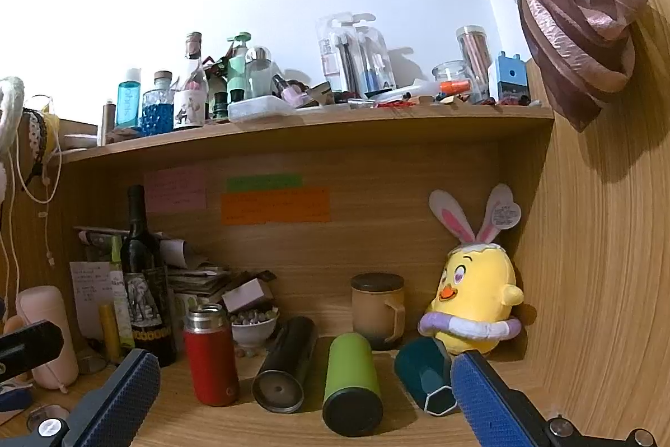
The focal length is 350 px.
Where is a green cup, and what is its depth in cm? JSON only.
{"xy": [352, 404], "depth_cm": 33.8}
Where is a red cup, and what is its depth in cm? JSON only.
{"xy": [206, 325], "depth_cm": 40.5}
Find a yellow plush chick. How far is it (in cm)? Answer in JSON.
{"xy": [477, 287], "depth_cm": 46.0}
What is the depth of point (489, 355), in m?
0.490
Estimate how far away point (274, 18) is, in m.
0.581
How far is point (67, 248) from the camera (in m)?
0.536
